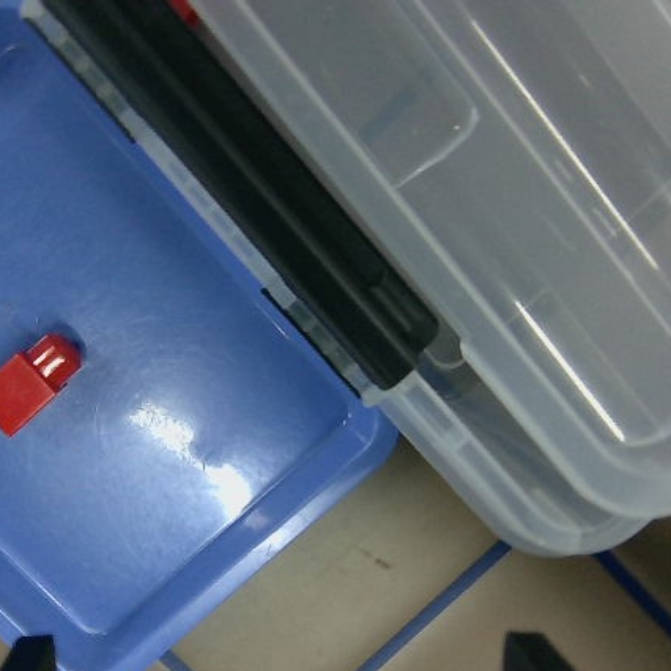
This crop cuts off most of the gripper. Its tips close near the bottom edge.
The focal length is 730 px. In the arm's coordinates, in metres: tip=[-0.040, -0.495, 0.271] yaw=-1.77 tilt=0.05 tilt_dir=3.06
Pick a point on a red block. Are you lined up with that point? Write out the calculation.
Red block: pixel (30, 378)
Going straight down, the gripper lands at: (244, 406)
Offset right in the picture: about -0.116 m
Offset up in the picture: about 0.023 m
Picture right, in the arm's axes = (cos(yaw), sin(yaw)) = (cos(-1.77), sin(-1.77)) = (-0.198, -0.980)
Picture up, in the arm's axes = (-sin(yaw), cos(yaw)) = (0.980, -0.198)
Move = offset right * picture right + offset up * picture up = -0.116 * (-0.198, -0.980) + 0.023 * (0.980, -0.198) = (0.046, 0.109) m
Goal = tip + move = (-0.040, -0.495) + (0.046, 0.109) = (0.006, -0.386) m
Length of the move = sqrt(0.046^2 + 0.109^2) = 0.118 m
Lined up (within 0.02 m)? 0.118 >= 0.02, so no
